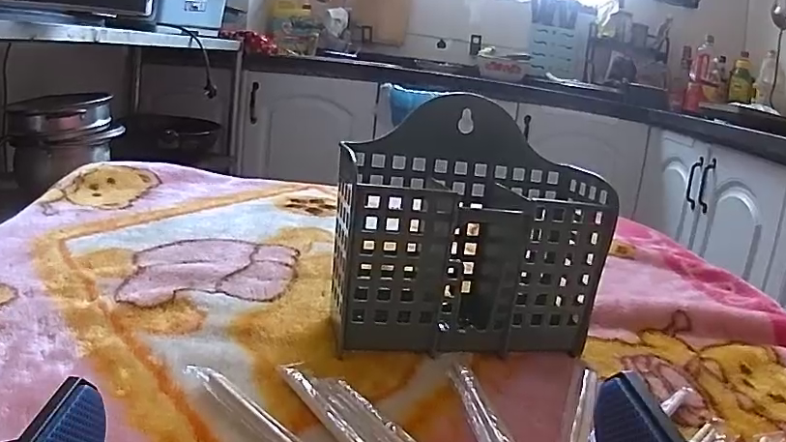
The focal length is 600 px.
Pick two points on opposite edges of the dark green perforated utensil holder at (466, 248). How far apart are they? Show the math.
Real size ~ 17.3 cm
Edge pixels: (471, 352), (480, 97)
Size in pixels = sqrt((480 - 471)**2 + (352 - 97)**2) = 255 px
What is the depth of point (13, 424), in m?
0.24
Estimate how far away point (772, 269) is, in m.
0.83
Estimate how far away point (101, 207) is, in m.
0.62
